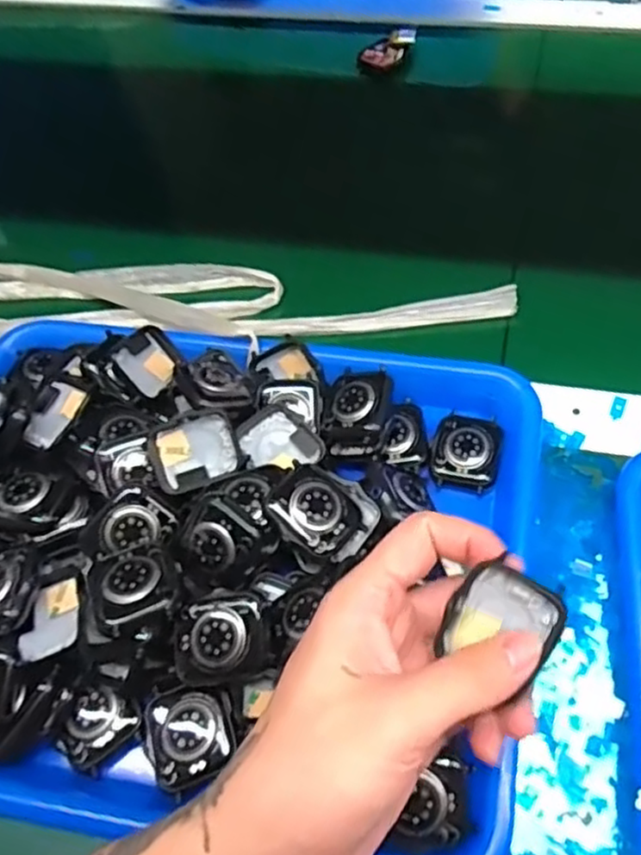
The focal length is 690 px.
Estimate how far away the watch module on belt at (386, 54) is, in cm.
62.1
